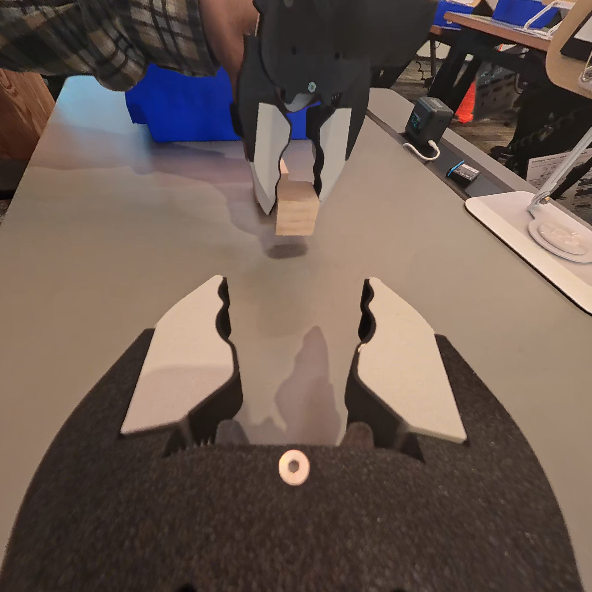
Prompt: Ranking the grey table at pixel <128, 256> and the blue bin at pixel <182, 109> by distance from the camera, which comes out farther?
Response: The blue bin

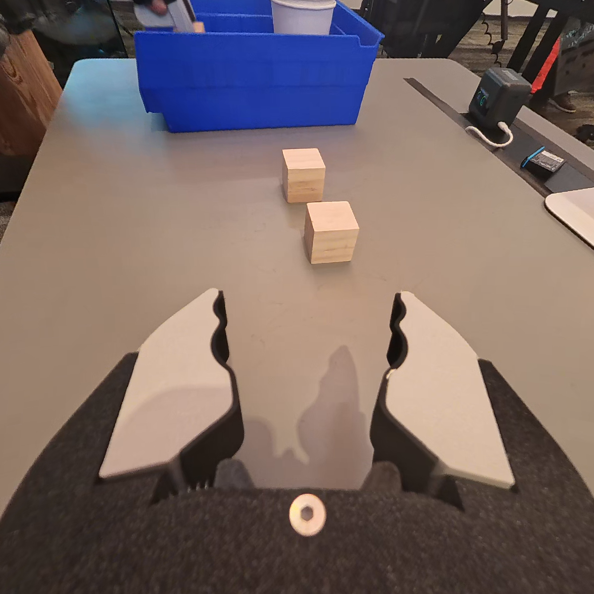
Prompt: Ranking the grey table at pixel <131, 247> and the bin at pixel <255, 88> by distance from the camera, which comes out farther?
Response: The bin

